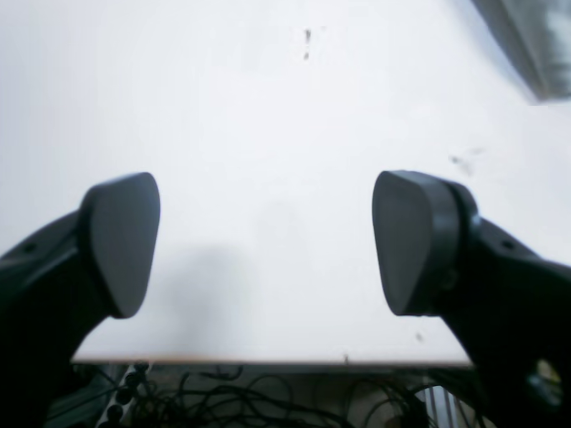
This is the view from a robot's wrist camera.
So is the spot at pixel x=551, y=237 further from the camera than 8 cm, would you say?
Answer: yes
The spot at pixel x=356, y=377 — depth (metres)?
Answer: 0.871 m
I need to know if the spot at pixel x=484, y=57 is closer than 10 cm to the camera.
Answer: no
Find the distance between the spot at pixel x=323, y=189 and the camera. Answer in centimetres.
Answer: 21.2 cm
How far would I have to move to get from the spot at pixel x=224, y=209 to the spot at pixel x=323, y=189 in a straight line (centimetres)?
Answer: 6.4 cm
